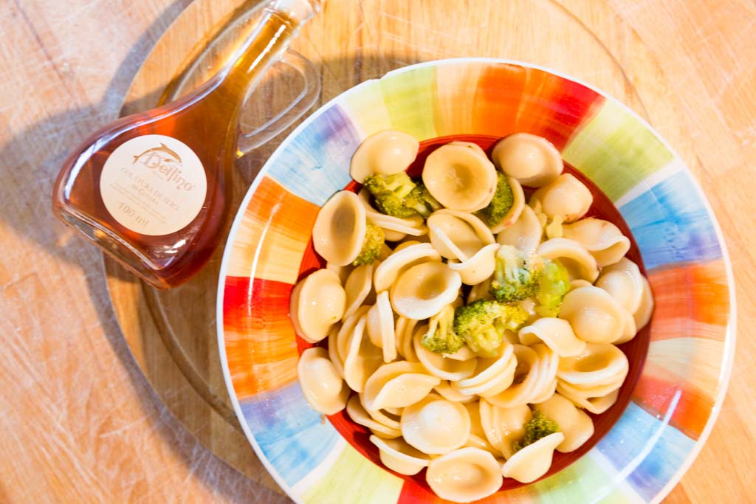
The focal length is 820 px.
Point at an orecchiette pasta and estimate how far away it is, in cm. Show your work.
Position in the image: (360, 356)
Edge pixels: (357, 391), (365, 314)
Size in the image = √((365 − 357)² + (391 − 314)²) = 77 px
True size ≈ 3.0 cm
Distance = focal length × true size / size in the image = 820 × 3.0 / 77 = 31.9 cm
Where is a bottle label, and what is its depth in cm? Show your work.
Position in the image: (153, 184)
Edge pixels: (100, 178), (207, 190)
Size in the image = √((207 − 100)² + (190 − 178)²) = 108 px
True size ≈ 4.3 cm
Distance = focal length × true size / size in the image = 820 × 4.3 / 108 = 32.6 cm
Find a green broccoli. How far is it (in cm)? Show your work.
Position in the image: (486, 324)
Edge pixels: (455, 332), (527, 313)
Size in the image = √((527 − 455)² + (332 − 313)²) = 74 px
True size ≈ 2.8 cm
Distance = focal length × true size / size in the image = 820 × 2.8 / 74 = 31.0 cm
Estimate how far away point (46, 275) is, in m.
0.353
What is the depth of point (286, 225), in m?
0.306
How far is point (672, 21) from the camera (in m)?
0.363
